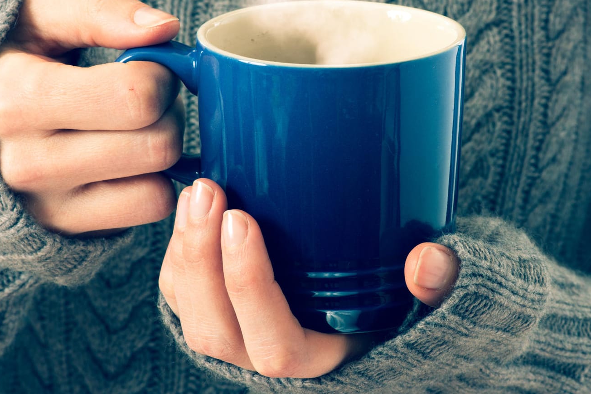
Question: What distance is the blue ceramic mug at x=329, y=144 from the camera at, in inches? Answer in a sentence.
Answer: The distance between the lens and the blue ceramic mug at x=329, y=144 is 9.9 inches.

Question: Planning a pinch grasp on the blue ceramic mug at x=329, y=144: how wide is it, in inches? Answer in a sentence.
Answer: Measured across, the blue ceramic mug at x=329, y=144 comes to 3.6 inches.

